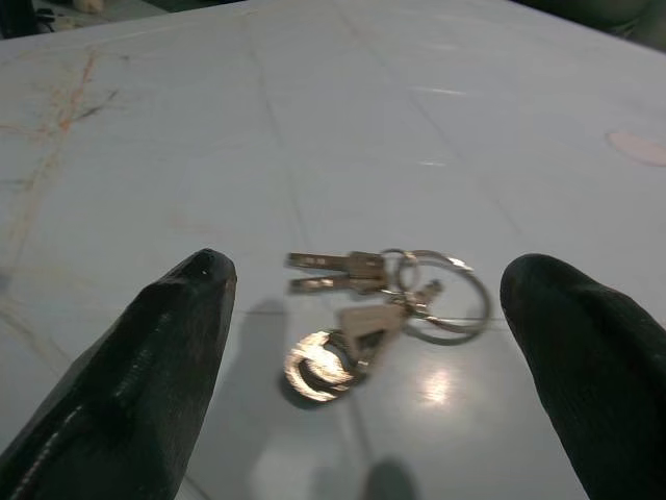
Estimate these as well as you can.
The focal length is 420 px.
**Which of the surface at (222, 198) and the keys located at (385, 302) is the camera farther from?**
The surface at (222, 198)

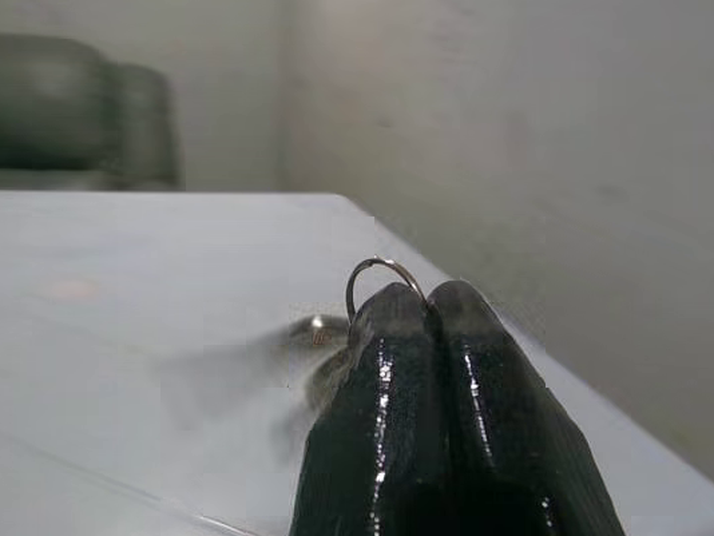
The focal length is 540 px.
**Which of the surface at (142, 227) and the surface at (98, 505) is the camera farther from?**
The surface at (142, 227)

